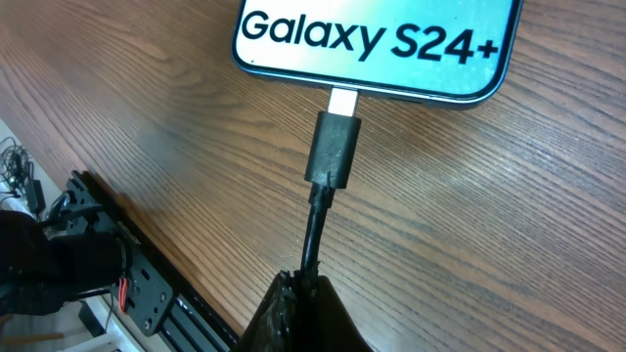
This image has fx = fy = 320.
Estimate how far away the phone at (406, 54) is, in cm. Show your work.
Real size ≈ 7.4 cm
Endpoints: (233, 54), (511, 54)
Size in pixels = 511 - 233 = 278 px
Distance from the camera = focal length × real size / size in pixels = 320 × 7.4 / 278 = 8.5 cm
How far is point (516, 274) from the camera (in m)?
0.228
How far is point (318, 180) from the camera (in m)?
0.093
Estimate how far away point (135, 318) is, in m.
0.353
